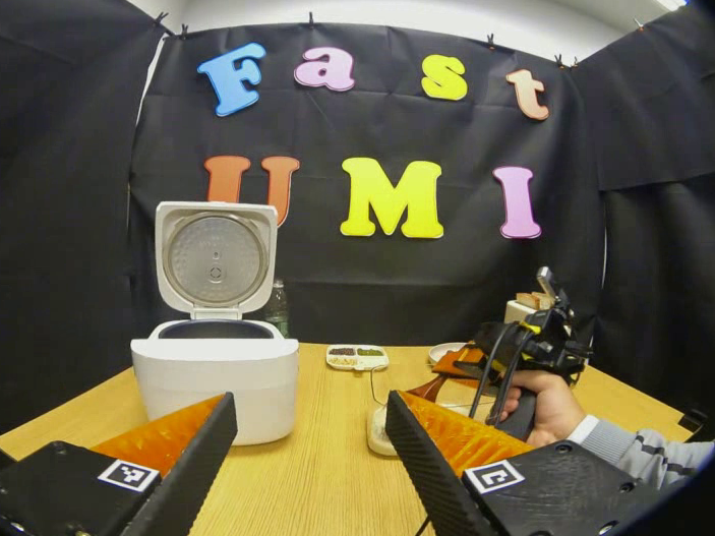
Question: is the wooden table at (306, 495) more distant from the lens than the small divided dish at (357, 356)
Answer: no

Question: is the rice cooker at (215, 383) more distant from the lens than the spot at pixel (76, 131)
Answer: no

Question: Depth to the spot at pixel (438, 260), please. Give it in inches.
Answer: about 40.5 inches

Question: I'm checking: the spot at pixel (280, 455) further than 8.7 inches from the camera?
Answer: yes

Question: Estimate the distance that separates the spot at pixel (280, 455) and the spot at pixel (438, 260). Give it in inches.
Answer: about 32.2 inches

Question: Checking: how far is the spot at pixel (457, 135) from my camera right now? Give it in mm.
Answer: about 994 millimeters

